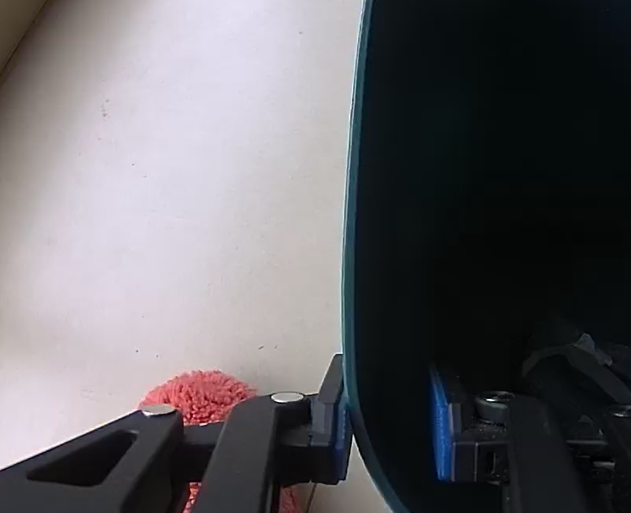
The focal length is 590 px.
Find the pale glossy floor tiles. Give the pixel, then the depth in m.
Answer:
(160, 58), 0.492 m

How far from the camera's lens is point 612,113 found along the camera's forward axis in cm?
25.2

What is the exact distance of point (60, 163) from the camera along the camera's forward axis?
0.476 meters

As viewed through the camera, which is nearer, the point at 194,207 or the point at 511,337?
the point at 511,337

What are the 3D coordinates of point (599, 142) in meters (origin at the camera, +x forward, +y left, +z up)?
(0.274, -0.147, 0.059)

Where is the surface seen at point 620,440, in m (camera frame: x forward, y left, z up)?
(0.081, -0.048, -0.030)

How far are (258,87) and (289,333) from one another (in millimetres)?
203

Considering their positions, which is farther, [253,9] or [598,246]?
[253,9]

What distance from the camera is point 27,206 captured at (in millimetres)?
468

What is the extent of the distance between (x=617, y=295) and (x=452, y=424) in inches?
11.63

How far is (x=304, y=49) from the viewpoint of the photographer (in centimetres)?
46.9

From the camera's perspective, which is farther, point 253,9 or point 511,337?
point 253,9

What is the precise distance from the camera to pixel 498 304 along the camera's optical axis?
13.92 inches

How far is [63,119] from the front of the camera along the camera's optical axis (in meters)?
0.490

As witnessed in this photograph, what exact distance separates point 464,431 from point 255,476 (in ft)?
0.138

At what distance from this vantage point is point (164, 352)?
40.9 cm

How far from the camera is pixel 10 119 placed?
19.83 inches

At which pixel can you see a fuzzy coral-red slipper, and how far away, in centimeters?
(196,397), 38.1 centimeters

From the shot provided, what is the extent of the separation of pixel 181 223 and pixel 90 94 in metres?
0.170
